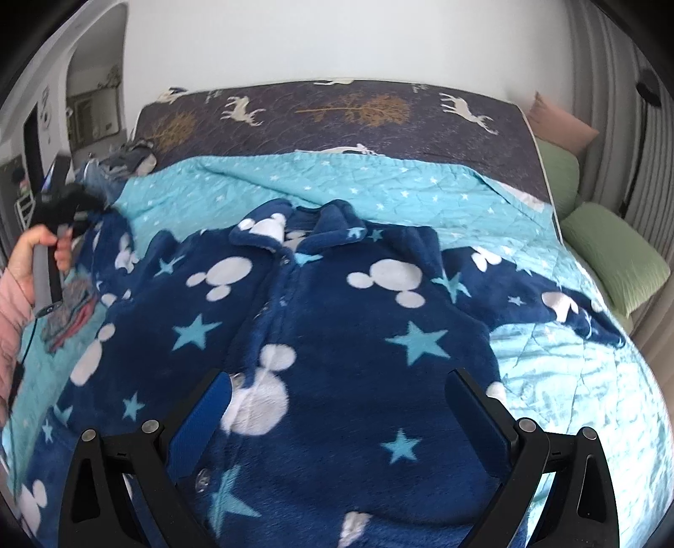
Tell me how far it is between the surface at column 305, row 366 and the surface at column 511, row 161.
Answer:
Roughly 100.9 centimetres.
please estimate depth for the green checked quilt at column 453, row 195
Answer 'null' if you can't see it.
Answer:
null
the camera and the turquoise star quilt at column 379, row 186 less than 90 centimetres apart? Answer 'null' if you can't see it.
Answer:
Yep.
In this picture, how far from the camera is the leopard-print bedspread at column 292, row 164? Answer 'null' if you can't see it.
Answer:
null
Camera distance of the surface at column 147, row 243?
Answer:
Roughly 48.5 centimetres.
